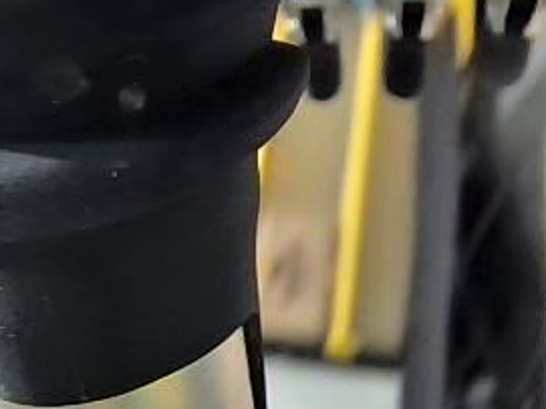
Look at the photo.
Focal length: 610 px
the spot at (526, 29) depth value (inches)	5
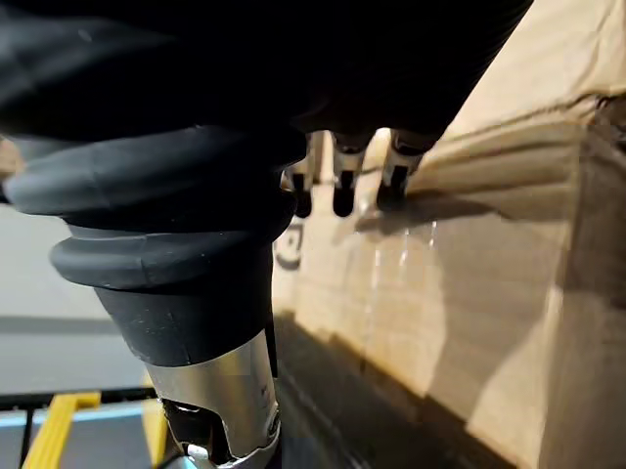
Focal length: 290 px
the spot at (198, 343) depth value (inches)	3
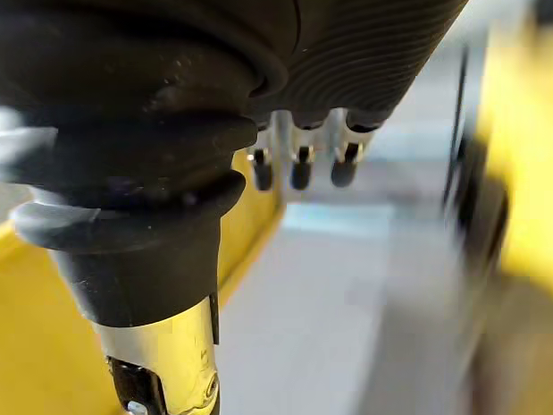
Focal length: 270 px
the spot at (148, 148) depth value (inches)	2
